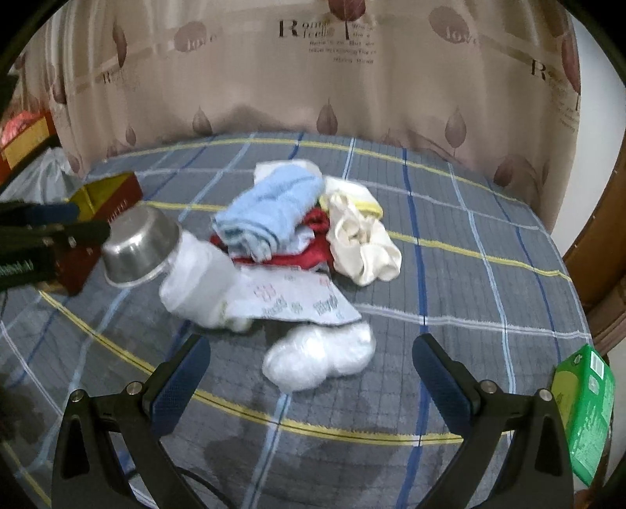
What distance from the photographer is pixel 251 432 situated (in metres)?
0.139

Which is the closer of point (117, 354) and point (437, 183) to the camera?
point (117, 354)

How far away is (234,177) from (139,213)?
0.172 meters

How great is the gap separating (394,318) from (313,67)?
443 mm

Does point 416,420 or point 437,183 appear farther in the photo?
point 437,183

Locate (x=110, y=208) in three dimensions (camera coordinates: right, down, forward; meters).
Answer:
(-0.306, -0.086, 0.266)

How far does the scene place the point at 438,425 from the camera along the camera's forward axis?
0.447 feet

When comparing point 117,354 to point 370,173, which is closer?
point 117,354

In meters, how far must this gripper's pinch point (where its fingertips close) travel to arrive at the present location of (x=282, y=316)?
0.026

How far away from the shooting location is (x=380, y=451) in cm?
12.7

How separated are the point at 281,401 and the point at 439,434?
0.125 m

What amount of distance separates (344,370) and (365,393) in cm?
3.0

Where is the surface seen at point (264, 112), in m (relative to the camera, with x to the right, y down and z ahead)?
(-0.096, -0.319, 0.423)

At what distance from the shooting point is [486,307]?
21.0 centimetres

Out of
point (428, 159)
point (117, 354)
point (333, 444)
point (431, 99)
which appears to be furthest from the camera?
point (428, 159)

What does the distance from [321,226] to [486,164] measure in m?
0.459

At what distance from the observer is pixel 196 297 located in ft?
0.494

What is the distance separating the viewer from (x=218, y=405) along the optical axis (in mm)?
150

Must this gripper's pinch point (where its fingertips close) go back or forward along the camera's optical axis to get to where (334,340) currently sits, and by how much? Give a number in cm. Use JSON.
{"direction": "forward", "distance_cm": 2.4}

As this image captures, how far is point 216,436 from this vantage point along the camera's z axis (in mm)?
134

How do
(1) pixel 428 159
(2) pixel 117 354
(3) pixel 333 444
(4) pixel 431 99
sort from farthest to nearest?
(1) pixel 428 159, (4) pixel 431 99, (2) pixel 117 354, (3) pixel 333 444

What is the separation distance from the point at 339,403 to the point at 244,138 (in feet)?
1.645

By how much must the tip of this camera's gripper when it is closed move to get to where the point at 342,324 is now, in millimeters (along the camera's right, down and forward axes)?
(20, 3, 30)

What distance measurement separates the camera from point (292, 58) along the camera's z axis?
1.090ft

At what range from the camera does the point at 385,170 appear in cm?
39.0

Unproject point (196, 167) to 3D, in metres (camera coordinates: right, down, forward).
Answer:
(-0.217, -0.186, 0.396)

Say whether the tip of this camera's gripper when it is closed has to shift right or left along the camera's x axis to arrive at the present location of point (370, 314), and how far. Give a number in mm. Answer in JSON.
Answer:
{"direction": "right", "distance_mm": 52}
